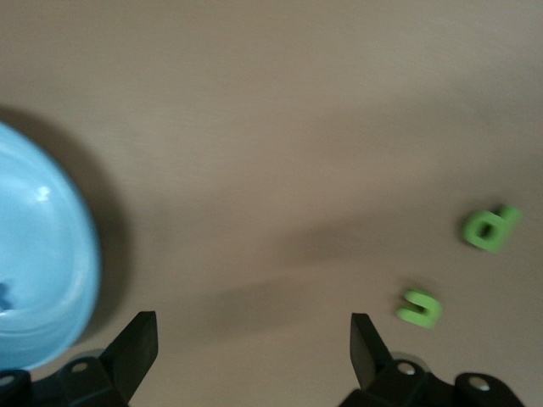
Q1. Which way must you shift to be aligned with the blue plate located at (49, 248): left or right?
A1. left

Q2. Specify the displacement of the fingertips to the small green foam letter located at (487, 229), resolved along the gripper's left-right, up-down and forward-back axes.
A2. 15 centimetres right; 4 centimetres up; 6 centimetres forward

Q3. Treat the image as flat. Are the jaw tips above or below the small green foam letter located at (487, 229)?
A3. below

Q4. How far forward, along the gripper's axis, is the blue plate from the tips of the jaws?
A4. about 8 centimetres

